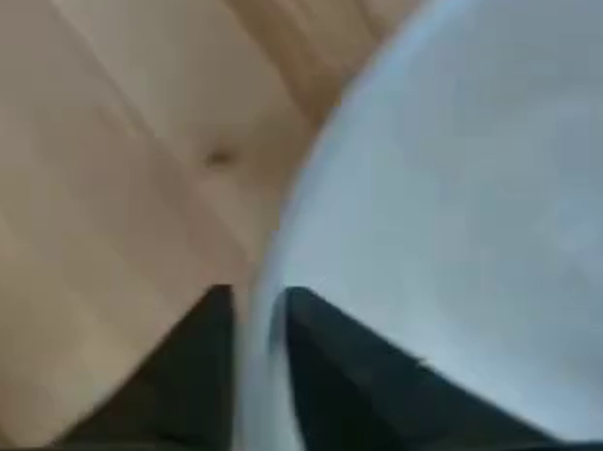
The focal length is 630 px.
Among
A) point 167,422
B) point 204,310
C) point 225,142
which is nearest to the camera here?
point 167,422

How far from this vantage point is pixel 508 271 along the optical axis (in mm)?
149

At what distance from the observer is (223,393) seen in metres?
0.069

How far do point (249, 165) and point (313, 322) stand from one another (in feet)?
0.224

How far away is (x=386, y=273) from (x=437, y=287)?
0.049 ft

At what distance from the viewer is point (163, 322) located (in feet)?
0.541

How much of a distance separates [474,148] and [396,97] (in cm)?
2.3

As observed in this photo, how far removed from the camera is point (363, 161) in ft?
0.405

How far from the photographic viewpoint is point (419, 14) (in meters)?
0.135

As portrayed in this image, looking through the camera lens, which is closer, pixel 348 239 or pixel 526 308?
pixel 348 239

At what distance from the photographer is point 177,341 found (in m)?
0.080

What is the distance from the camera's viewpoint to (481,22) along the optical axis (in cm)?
12.3

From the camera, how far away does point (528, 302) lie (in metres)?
0.152

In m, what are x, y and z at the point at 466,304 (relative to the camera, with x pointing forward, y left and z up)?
(0.148, -0.036, -0.018)

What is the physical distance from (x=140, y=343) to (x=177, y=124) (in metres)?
0.061

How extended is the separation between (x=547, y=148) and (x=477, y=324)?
42mm

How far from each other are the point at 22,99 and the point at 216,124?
1.83 inches

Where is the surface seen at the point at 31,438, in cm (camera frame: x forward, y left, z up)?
(17.5, 7.8, -6.2)

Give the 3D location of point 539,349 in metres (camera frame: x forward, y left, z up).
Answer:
(0.155, -0.054, -0.028)

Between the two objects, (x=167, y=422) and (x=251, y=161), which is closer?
(x=167, y=422)

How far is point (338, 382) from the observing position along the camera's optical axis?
0.080 m

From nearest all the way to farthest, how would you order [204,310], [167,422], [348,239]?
1. [167,422]
2. [204,310]
3. [348,239]

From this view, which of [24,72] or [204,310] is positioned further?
[24,72]
